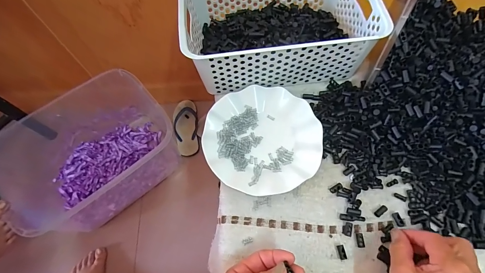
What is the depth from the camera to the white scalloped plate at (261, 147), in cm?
40.5
